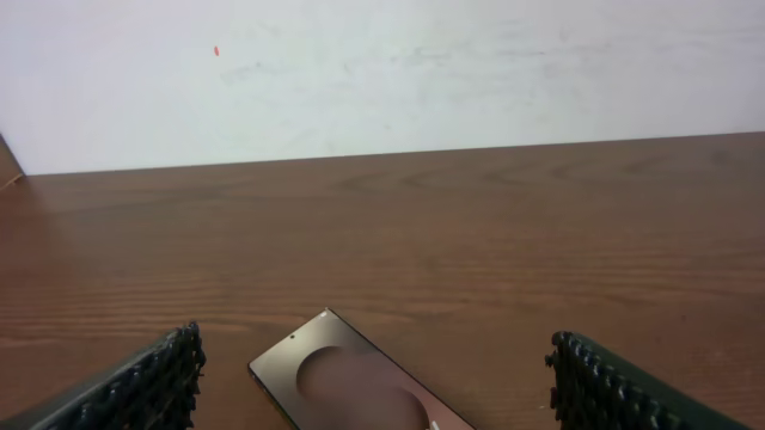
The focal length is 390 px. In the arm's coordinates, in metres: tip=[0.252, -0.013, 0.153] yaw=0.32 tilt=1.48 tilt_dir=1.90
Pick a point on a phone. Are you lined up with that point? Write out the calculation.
Phone: at (336, 386)
Spot straight below the gripper: below the picture
Error right in the picture ≈ -0.038 m
Error up in the picture ≈ 0.097 m
Picture right, in the arm's axes = (cos(yaw), sin(yaw)) = (cos(0.32), sin(0.32)) = (0.949, 0.315)
Picture up, in the arm's axes = (-sin(yaw), cos(yaw)) = (-0.315, 0.949)
Move = error right × picture right + error up × picture up = -0.038 × (0.949, 0.315) + 0.097 × (-0.315, 0.949) = (-0.067, 0.080) m
Target = tip + move = (0.252, -0.013) + (-0.067, 0.080) = (0.185, 0.067) m
Length of the move = √((-0.067)² + 0.080²) = 0.104 m
Lined up (within 0.02 m)? 0.104 ≥ 0.02, so no
